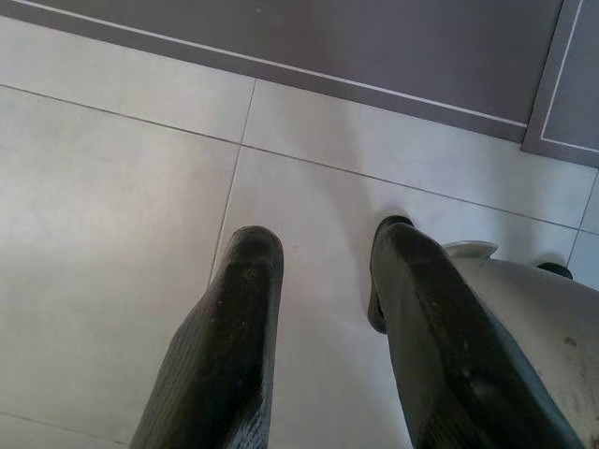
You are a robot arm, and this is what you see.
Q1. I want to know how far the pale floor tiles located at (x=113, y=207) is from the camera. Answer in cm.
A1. Approximately 63.4cm

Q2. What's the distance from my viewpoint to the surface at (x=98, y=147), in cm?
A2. Approximately 62.6cm

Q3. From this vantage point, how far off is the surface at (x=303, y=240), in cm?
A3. Approximately 62.7cm

